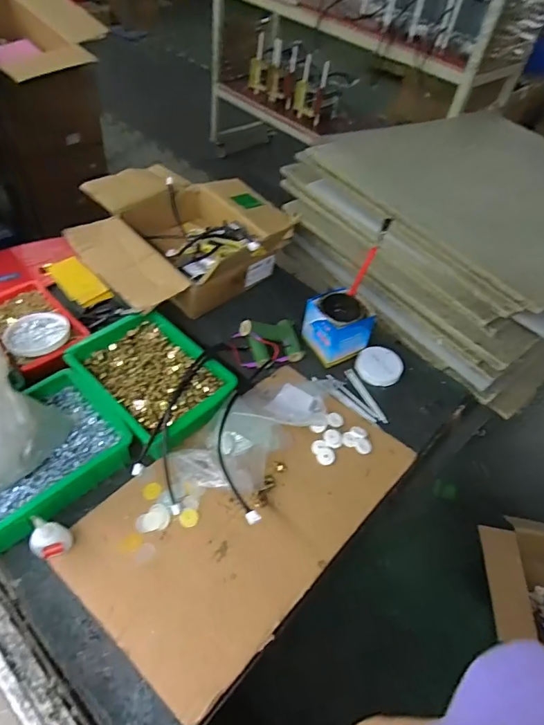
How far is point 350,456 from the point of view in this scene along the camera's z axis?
0.728m

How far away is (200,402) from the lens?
2.344ft

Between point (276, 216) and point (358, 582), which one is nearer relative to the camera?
point (276, 216)

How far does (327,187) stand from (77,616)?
0.873 m

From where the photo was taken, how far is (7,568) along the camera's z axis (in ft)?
1.890

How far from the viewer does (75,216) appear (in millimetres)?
1933

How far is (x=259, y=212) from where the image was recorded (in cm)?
100.5

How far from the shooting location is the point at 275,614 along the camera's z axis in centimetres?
56.9

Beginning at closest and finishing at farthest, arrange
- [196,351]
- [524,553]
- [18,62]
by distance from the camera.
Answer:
[196,351]
[524,553]
[18,62]

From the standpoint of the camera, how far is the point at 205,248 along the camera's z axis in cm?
91.2

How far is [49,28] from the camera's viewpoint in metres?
1.616

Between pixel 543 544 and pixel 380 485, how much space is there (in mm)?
950

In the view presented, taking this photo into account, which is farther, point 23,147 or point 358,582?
point 23,147

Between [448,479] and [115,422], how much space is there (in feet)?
4.097

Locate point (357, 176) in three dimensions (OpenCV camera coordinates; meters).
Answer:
(0.197, -0.427, 1.020)

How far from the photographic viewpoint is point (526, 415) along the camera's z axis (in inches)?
68.37

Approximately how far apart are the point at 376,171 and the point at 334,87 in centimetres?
150.9

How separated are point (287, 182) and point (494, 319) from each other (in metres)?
0.564

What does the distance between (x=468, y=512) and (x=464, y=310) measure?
96.4 cm

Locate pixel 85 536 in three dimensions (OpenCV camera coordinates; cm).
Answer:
(-25.4, 23.7, 60.4)

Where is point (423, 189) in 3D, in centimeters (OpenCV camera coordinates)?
(33.1, -37.8, 96.7)

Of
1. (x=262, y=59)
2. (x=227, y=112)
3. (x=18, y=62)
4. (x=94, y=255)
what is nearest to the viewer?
(x=94, y=255)

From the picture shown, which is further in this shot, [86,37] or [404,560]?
[86,37]
